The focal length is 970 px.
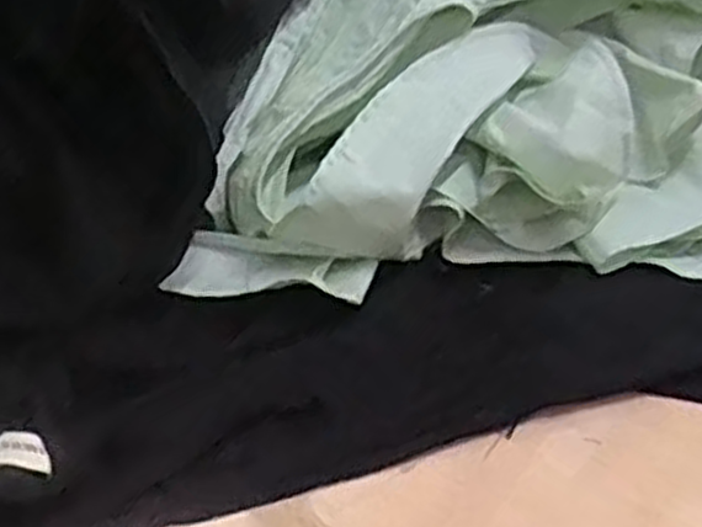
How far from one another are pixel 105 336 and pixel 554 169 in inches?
11.26

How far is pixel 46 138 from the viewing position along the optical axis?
554mm

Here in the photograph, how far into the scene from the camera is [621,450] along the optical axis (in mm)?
532

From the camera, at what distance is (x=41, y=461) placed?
48.9cm

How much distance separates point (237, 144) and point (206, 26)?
7.6 cm

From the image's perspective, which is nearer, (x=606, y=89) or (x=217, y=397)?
(x=217, y=397)

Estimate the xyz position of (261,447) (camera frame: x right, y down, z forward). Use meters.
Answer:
(-0.050, 0.102, 0.534)

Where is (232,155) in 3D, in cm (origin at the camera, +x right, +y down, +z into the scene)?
(-7.5, -6.8, 60.7)

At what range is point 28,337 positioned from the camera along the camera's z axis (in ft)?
1.784

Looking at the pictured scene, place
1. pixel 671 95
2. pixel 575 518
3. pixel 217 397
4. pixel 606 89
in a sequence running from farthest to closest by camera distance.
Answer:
pixel 671 95, pixel 606 89, pixel 217 397, pixel 575 518

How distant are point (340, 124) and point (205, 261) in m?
0.124

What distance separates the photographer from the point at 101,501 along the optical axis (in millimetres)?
507

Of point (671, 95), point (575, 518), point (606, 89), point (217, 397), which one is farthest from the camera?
point (671, 95)

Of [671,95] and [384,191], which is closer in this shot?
[384,191]

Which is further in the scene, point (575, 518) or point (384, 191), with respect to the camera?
point (384, 191)

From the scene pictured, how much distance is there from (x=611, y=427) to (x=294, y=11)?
329 mm

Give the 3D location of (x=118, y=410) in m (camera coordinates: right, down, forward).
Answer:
(-0.132, 0.084, 0.537)

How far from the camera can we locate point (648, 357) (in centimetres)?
58.0

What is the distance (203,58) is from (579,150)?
0.232 meters

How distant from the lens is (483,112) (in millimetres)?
616

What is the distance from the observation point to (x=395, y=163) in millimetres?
580

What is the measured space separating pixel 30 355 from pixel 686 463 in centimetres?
36.4

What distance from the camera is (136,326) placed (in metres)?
0.558
